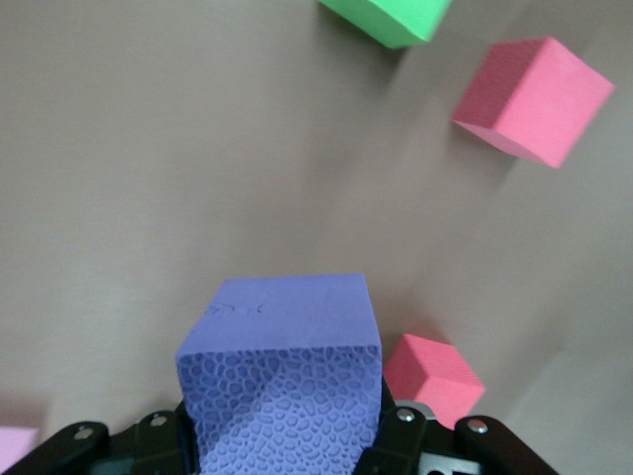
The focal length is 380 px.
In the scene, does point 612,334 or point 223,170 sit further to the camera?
point 612,334

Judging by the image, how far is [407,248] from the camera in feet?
1.075

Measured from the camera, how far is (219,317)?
0.131 metres

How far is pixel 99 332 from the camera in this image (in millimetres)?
312

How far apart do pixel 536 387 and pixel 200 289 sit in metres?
0.381

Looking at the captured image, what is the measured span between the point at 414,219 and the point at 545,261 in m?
0.144

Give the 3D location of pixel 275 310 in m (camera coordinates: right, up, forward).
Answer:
(-0.015, -0.025, 0.136)

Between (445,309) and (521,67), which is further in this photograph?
(445,309)

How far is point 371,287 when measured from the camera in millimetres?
338

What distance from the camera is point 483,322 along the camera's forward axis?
374mm

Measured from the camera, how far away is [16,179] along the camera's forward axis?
0.258 metres

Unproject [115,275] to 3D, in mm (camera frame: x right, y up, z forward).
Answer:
(-158, -28, 295)

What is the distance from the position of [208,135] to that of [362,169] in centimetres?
11.5

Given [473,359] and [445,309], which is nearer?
[445,309]

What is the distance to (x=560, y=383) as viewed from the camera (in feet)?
1.407

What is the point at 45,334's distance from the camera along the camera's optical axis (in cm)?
30.6

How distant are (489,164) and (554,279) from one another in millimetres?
146

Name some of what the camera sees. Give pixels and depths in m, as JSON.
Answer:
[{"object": "green block", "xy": [391, 18], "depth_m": 0.204}, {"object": "purple block", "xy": [282, 376], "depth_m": 0.112}]
